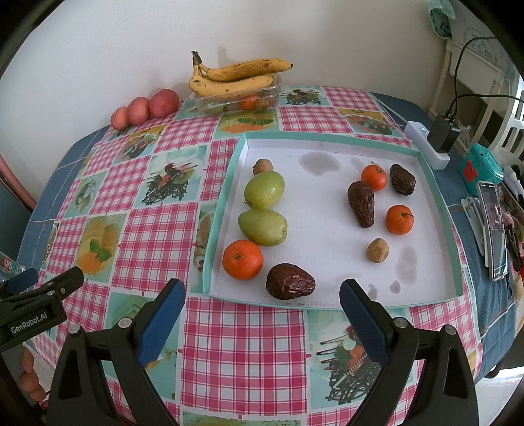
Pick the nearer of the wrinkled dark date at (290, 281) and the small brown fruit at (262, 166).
the wrinkled dark date
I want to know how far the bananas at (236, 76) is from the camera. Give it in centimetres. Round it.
34 cm
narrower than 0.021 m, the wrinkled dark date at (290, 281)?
no
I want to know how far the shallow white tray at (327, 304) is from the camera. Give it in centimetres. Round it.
18 cm
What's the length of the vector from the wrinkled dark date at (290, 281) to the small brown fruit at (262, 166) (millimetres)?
149 mm
